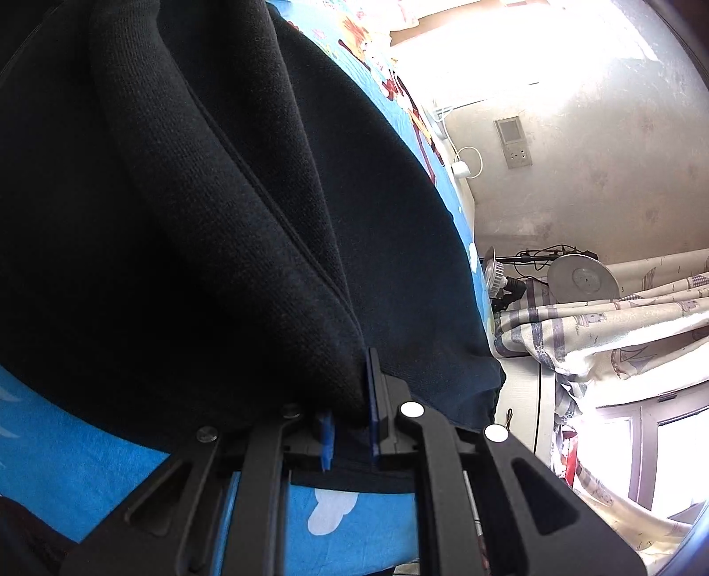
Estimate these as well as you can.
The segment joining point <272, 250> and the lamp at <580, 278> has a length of 97.0 cm.
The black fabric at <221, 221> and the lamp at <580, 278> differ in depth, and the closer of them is the black fabric.
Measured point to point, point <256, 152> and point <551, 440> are 66.8 cm apart.
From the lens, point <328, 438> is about 7.2 cm away.
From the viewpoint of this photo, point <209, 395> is 9.4 cm away.
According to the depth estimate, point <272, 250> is 7.7 cm from the camera.
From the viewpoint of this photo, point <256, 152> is 8.7 cm away.
